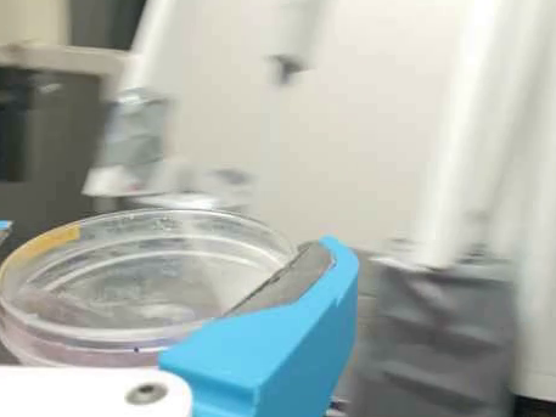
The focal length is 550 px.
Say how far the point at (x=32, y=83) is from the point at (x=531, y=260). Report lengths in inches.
Approx. 19.9 in.

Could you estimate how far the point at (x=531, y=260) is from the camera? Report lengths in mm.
Approx. 336 mm.

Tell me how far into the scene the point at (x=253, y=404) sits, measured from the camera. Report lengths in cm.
Approx. 7.0 cm.

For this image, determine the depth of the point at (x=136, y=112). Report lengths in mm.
Approx. 477 mm.

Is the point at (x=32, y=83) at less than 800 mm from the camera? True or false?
True.

